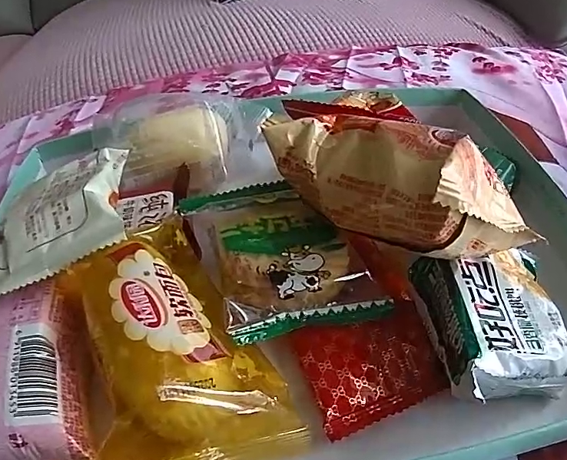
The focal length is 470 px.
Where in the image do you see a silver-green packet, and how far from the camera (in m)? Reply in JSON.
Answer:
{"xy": [499, 325], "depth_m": 0.149}

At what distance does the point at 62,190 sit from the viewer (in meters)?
0.180

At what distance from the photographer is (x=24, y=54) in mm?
572

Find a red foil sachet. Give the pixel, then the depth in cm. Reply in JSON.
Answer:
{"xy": [361, 372], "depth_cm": 16.5}

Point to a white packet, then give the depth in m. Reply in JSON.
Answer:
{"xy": [61, 218], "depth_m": 0.167}

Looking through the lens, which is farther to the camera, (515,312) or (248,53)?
(248,53)

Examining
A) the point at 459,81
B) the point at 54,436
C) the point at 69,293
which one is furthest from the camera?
the point at 459,81

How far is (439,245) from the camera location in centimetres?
14.4

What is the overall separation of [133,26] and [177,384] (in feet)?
1.696

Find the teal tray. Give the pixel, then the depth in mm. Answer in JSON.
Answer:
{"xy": [545, 431], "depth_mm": 128}

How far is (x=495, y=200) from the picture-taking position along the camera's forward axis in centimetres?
14.9

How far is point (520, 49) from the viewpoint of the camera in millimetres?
458

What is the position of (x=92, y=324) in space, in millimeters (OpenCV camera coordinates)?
(-64, 30, 147)

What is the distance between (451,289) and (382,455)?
6.3 cm

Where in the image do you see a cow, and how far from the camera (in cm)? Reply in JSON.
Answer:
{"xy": [284, 264], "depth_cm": 17.1}

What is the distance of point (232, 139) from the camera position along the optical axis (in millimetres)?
251

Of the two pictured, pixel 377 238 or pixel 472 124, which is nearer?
pixel 377 238

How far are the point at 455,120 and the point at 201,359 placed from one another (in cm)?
24.7

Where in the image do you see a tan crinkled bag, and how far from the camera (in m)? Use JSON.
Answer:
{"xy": [392, 180], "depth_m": 0.152}

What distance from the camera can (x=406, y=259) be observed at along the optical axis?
18.8 cm

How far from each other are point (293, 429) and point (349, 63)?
0.341 metres

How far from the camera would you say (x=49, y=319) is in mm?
161

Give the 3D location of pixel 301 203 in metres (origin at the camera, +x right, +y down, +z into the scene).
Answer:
(0.007, -0.011, 0.197)
